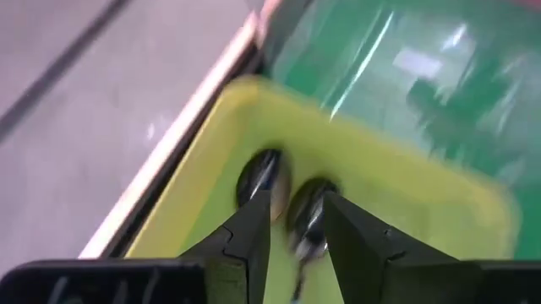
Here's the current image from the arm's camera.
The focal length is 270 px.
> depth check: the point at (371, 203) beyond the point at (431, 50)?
No.
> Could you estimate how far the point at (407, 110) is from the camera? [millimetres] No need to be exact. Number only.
228
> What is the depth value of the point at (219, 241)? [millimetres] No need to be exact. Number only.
65
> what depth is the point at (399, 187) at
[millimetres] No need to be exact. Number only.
195
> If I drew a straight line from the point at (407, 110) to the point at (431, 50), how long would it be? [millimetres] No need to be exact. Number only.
67
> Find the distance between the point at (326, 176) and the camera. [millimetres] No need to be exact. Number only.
203
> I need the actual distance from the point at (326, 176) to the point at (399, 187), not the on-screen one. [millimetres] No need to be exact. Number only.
52
